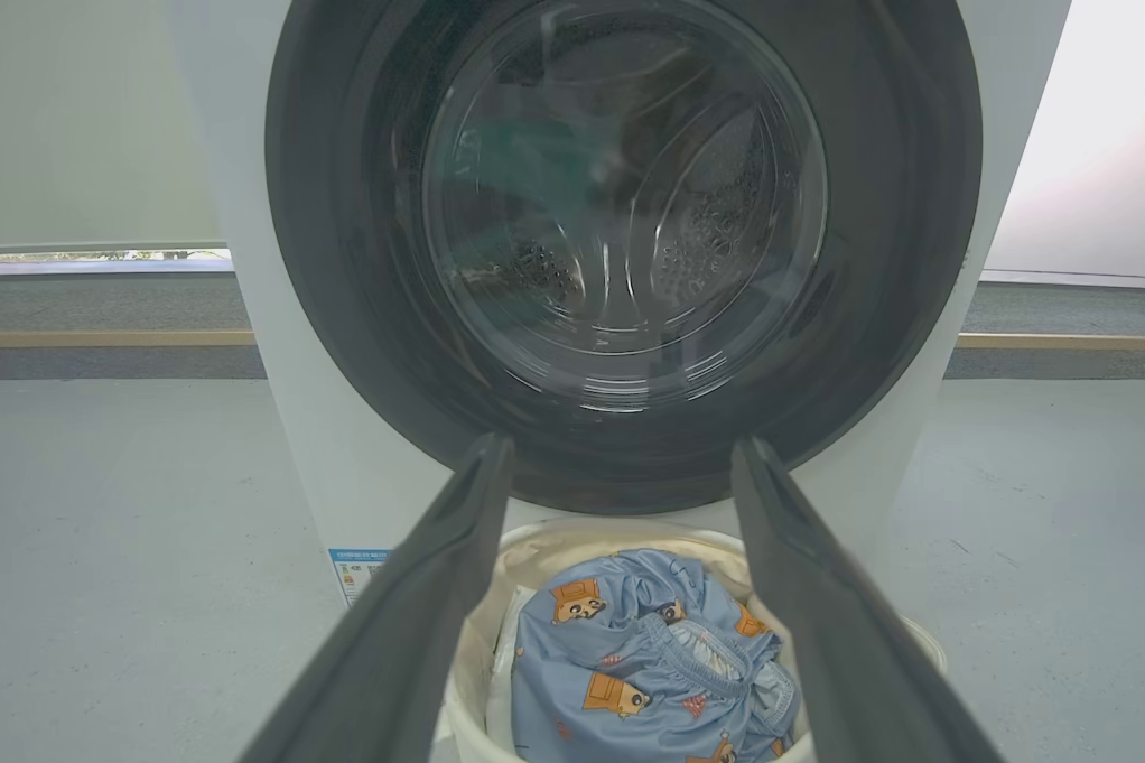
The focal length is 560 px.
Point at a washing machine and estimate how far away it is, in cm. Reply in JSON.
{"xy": [612, 216], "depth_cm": 46.1}
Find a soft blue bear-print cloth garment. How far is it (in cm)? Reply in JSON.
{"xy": [657, 696], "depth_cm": 42.3}
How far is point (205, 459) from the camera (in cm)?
94.2
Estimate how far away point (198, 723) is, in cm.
55.3
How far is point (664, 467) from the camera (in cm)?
49.4
